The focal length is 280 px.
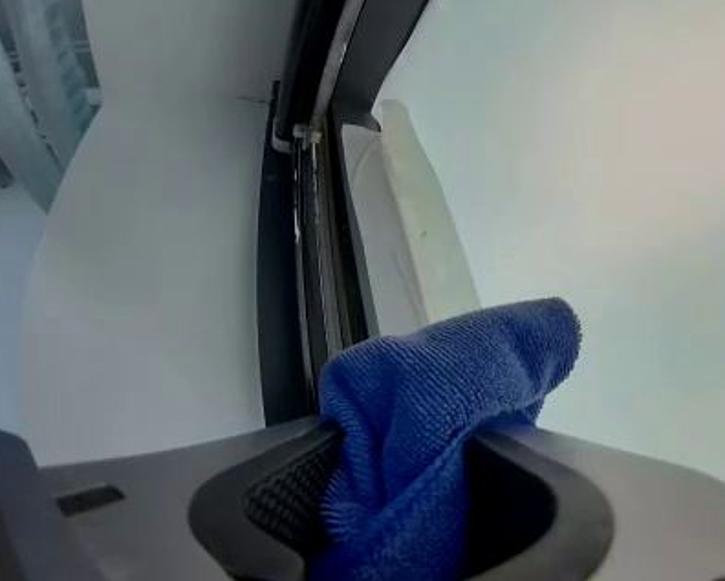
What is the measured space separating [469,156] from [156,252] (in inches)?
11.74

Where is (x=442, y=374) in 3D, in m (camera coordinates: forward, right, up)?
(0.080, 0.024, -0.026)

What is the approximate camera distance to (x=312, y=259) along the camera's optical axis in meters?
0.213

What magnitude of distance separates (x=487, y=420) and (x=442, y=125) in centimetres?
18.6

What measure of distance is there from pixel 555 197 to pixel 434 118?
0.392ft

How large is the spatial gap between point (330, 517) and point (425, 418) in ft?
0.168

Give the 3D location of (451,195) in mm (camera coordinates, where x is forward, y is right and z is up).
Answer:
(172, 59, 64)

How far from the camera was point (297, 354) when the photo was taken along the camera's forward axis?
0.727ft

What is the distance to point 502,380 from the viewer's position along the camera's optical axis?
0.267 ft

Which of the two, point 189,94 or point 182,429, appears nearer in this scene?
point 182,429

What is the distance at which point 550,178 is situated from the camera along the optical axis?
10.4 centimetres

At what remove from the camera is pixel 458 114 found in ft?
0.509

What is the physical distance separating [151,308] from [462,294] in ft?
0.894

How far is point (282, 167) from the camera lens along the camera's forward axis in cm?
28.2

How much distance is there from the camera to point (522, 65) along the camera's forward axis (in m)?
0.103

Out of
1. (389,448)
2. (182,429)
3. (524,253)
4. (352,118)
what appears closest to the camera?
(389,448)

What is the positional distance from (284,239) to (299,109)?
4.96 inches

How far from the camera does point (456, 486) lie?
0.076m

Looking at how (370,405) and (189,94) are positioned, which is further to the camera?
(189,94)

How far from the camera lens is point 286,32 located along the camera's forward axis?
0.264 m

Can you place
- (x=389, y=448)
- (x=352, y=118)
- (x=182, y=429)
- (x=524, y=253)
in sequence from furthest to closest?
(x=352, y=118), (x=182, y=429), (x=524, y=253), (x=389, y=448)

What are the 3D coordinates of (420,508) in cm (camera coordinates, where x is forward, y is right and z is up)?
(7.2, 1.6, -6.7)

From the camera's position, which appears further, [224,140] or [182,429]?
[224,140]
